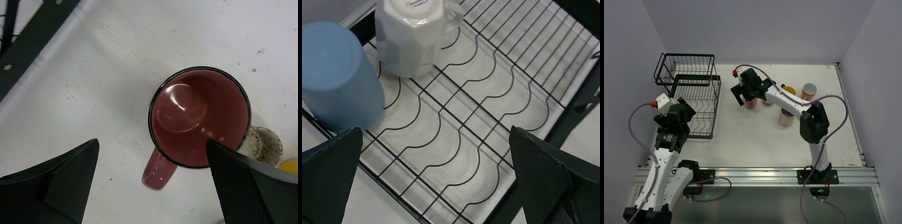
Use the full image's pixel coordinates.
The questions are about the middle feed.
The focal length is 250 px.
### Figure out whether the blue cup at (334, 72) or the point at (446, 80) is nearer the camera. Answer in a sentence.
Pretty sure it's the blue cup at (334, 72).

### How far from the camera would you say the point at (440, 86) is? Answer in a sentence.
The point at (440, 86) sits about 35.9 cm away.

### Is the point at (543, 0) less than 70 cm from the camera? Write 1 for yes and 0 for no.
1

